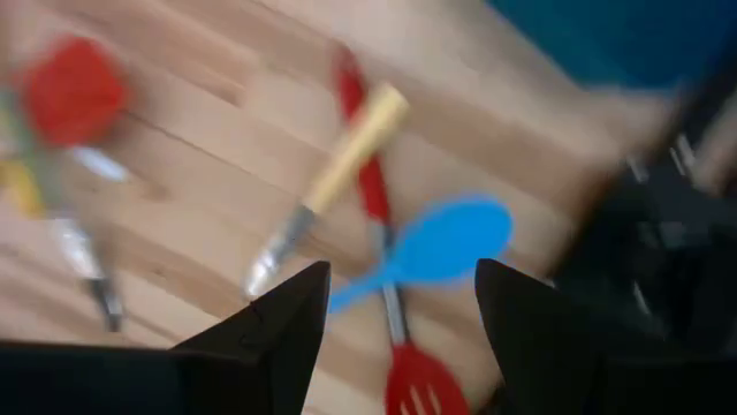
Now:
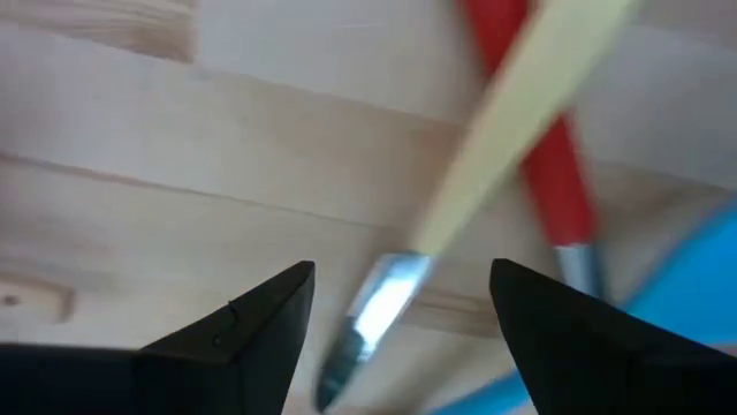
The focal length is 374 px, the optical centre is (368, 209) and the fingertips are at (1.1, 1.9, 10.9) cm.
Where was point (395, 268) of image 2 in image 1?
[298, 217]
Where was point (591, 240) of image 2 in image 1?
[386, 219]
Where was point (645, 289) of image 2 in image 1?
[402, 240]
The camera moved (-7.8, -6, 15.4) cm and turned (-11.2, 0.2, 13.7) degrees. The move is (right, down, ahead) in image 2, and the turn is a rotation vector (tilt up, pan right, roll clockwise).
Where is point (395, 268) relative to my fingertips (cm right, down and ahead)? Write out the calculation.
In image 1: (298, 217)
Lens distortion: small
Corrected for the turn = (298, 217) rotated by (11.2, -0.2, -13.7) degrees = (291, 161)
Parallax in y = 161 - 268 = -107 px
Pixels from centre = 161 - 209 = -48 px
Depth = (focal length * move down - pixels from centre * move ahead) / parallax = (374 * (-6) - (-48) * 15.4) / (-107) = (-2244 - (-739.2)) / (-107) = -1504.8 / (-107) = 14.1 cm
Right of the camera = (x - centre x) * depth / focal length = (395 - 368) * 14.1 / 374 = 1.0 cm
Down from the camera = (y - centre y) * depth / focal length = (268 - 209) * 14.1 / 374 = 2.2 cm
From the fingertips = (right, down, depth) - fingertips = (1.0, 2.2, 14.1) - (1.1, 1.9, 10.9) = (-0.1, 0.3, 3.2) cm
If I closed now, would that point be between the fingertips? no
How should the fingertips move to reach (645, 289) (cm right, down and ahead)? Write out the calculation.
In image 1: (402, 240)
Lens distortion: small
Corrected for the turn = (402, 240) rotated by (11.2, -0.2, -13.7) degrees = (399, 158)
Parallax in x = 399 - 645 = -246 px
Pixels from centre = 399 - 368 = 31 px
Depth = (focal length * move right - pixels from centre * move ahead) / parallax = (374 * (-7.8) - 31 * 15.4) / (-246) = (-2917.2 - 477.4) / (-246) = -3394.6 / (-246) = 13.8 cm
Right of the camera: about 10.4 cm
Down from the camera: about 3.0 cm
From the fingertips = (right, down, depth) - fingertips = (10.4, 3.0, 13.8) - (1.1, 1.9, 10.9) = (9.3, 1.1, 2.9) cm
If I closed now, would that point be between the fingertips? no
